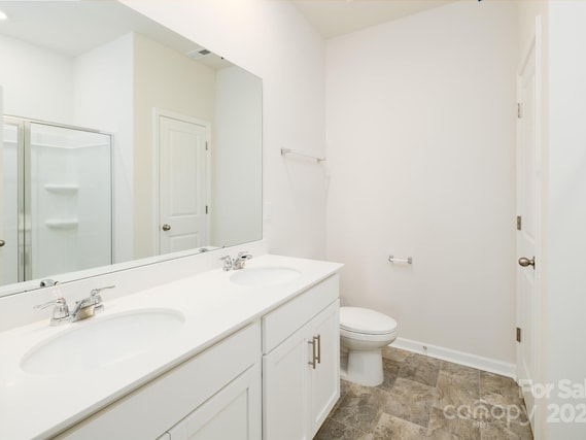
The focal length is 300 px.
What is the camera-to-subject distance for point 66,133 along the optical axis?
1025 millimetres

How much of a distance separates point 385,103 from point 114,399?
251cm

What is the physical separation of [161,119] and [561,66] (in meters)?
1.66

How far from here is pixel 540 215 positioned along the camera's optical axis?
4.33 ft

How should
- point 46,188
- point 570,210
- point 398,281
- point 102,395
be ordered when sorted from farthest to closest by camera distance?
point 398,281 > point 570,210 > point 46,188 > point 102,395

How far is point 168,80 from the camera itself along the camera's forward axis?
1.37m

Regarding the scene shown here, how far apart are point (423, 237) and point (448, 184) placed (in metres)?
0.44

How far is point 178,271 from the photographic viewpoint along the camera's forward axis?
1.39 m

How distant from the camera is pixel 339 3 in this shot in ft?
7.17

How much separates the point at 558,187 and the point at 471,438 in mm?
1307

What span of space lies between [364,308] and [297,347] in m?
1.22

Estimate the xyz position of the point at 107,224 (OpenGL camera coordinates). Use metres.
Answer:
(-0.72, -0.02, -1.16)

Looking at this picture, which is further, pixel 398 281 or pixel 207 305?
pixel 398 281

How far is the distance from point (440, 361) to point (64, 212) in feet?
8.24

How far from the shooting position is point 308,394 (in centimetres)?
138

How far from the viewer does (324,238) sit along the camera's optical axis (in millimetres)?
2763

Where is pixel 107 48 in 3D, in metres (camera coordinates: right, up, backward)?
(-0.70, 0.65, -1.13)

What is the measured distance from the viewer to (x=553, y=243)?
3.91ft

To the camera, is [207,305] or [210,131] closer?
[207,305]

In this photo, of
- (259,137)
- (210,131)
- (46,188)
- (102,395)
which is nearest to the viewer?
(102,395)

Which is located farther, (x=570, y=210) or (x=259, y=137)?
(x=259, y=137)

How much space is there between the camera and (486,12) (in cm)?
203

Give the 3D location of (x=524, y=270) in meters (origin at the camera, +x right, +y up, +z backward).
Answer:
(1.37, -0.30, -1.74)
